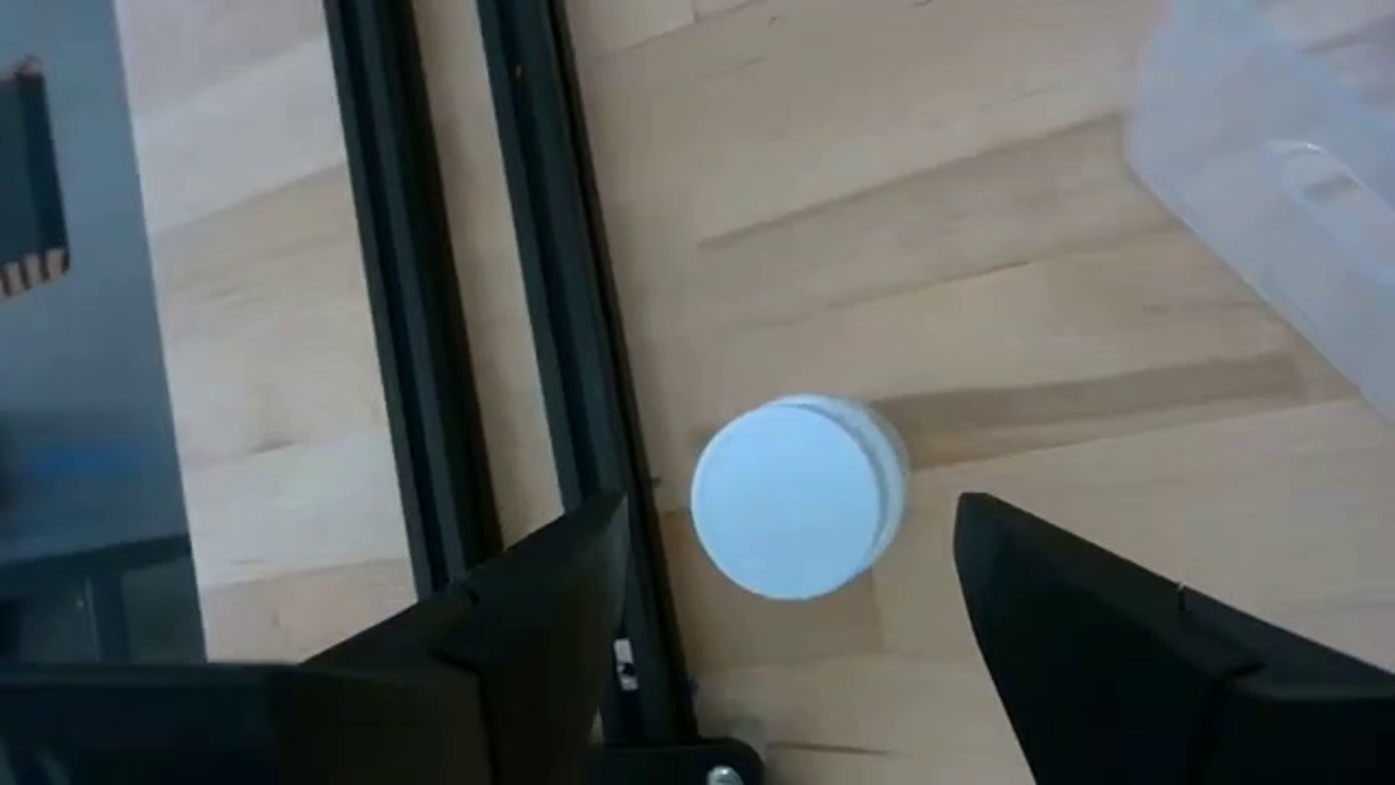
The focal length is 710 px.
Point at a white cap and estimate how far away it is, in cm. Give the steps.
Position in the image: (801, 465)
Endpoints: (798, 397), (798, 598)
Size in pixels = 598 - 397 = 201 px
Actual size ≈ 3.9 cm
Distance = focal length * actual size / size in pixels = 710 * 3.9 / 201 = 13.8 cm
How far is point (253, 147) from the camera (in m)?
0.259
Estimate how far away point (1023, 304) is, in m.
0.184
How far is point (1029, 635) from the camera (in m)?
0.082
